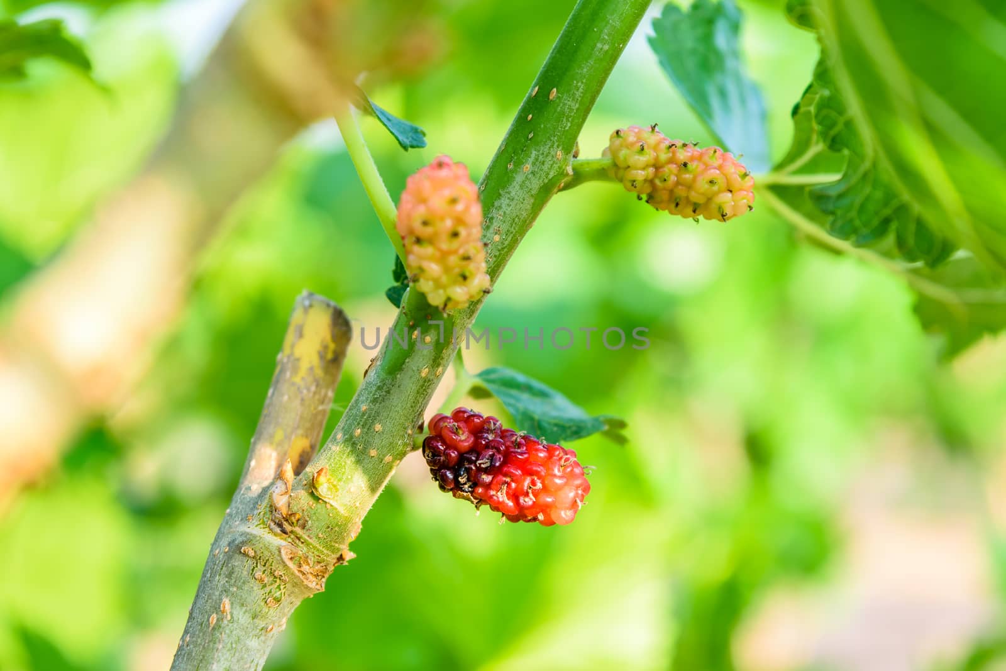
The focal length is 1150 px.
Operator: How far into the scene is the ripe red mulberry @ 505,468, counting from the camera? Answer in a sentence.
Robot: Along the camera's viewing axis, the ripe red mulberry @ 505,468 is 168 mm out.
Operator: Tell me how far into the scene the unripe pale green mulberry @ 442,234 sits, measured from the camera. Answer in a sentence.
Robot: The unripe pale green mulberry @ 442,234 is at a depth of 143 mm.
Operator: So how far away from us is pixel 302,575 in this picture? Answer in a sentence.
Robot: The depth of pixel 302,575 is 159 mm.
Operator: Work out how far the ripe red mulberry @ 505,468 is from the unripe pale green mulberry @ 442,234. Answer in a sentence.
Robot: The distance separating the ripe red mulberry @ 505,468 and the unripe pale green mulberry @ 442,234 is roughly 41 mm.
Operator: Taking depth into account, what's the distance between pixel 727,202 and pixel 244,548? Answer in a sentence.
Robot: Pixel 727,202 and pixel 244,548 sit about 84 mm from each other.
Operator: Estimate the distance that separates pixel 561,103 and pixel 302,575. Answer in a sentence.
Robot: Going straight from pixel 561,103 to pixel 302,575 covers 74 mm.
Operator: Is pixel 561,103 out past 70 mm from the camera?
Robot: Yes
Operator: What is the depth value of pixel 727,202? Answer in a sentence.
Robot: The camera depth at pixel 727,202 is 167 mm.
